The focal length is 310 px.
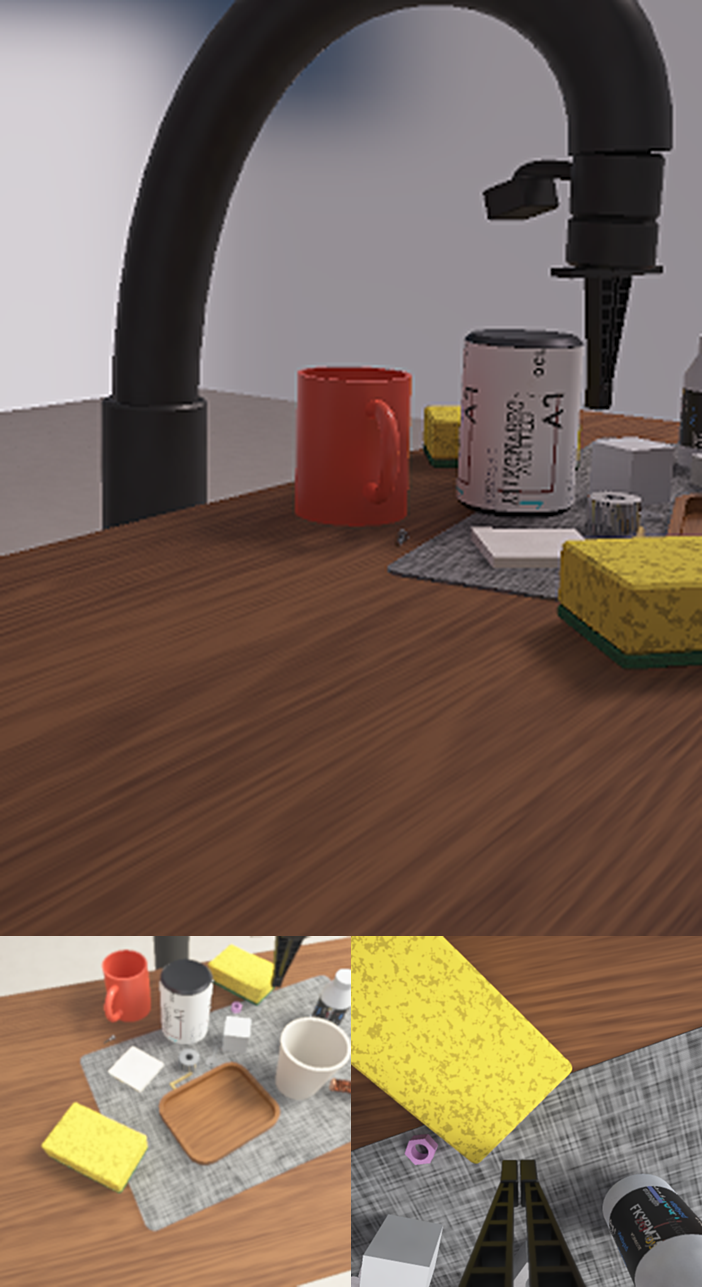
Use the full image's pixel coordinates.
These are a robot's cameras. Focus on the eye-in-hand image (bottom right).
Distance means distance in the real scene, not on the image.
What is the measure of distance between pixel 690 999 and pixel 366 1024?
0.552 feet

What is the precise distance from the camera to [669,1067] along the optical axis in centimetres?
18.5

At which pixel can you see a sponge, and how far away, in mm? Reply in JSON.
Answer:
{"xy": [433, 1038], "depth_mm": 140}

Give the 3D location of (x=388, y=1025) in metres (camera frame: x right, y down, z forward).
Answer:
(-0.062, -0.038, 0.137)

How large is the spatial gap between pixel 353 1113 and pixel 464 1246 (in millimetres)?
116

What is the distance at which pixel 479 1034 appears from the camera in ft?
0.461

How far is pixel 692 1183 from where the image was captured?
21.0 centimetres

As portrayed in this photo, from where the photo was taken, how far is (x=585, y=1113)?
192mm

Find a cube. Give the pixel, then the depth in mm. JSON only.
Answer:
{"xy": [401, 1253], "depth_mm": 180}

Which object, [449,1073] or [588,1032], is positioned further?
[588,1032]

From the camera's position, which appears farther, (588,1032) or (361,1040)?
(588,1032)

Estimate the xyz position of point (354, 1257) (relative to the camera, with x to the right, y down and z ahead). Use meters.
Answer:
(-0.122, 0.103, 0.217)

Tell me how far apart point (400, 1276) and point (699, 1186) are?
0.195 metres

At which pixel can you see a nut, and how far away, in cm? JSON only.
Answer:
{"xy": [417, 1154], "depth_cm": 19.1}

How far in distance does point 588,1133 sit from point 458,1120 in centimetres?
8.4

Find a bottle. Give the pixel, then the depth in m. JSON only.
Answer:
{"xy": [665, 1238], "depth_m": 0.152}

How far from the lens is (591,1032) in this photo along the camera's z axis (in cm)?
17.9

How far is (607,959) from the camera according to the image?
0.552 ft

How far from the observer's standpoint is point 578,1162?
0.202 meters

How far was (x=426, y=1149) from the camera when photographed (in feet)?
0.638
